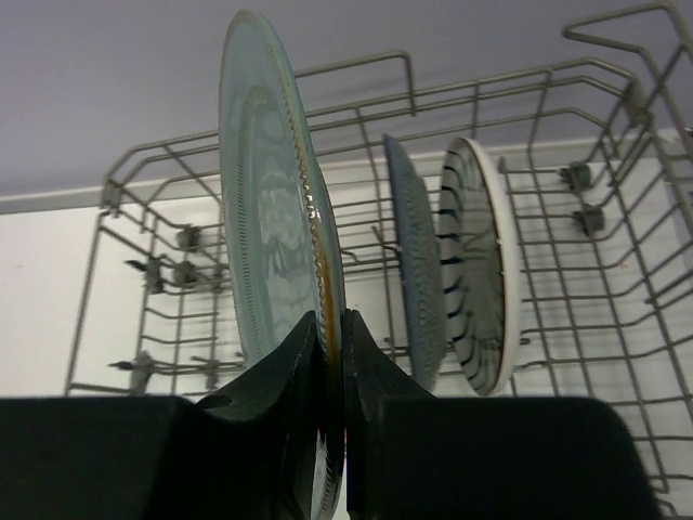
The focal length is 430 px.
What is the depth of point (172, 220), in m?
0.58
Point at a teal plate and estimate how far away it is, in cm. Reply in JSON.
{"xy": [285, 260], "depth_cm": 21.9}
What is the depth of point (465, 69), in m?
0.39
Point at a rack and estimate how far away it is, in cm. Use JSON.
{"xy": [604, 216], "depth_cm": 44.3}
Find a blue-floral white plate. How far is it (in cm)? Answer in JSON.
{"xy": [419, 260], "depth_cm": 24.9}
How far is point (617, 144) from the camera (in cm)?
37.4
